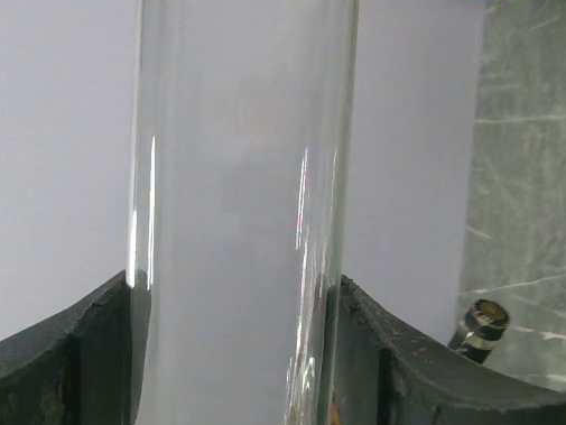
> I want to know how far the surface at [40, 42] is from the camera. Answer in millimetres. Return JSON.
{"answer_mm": 594}
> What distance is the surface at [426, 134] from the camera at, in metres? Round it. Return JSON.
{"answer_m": 0.69}
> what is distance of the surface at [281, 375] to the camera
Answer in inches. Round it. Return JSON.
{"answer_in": 5}
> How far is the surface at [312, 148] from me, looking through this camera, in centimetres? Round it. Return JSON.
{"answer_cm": 11}
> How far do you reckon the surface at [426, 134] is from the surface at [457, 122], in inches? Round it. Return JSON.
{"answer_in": 2}
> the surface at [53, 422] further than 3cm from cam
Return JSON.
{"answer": true}
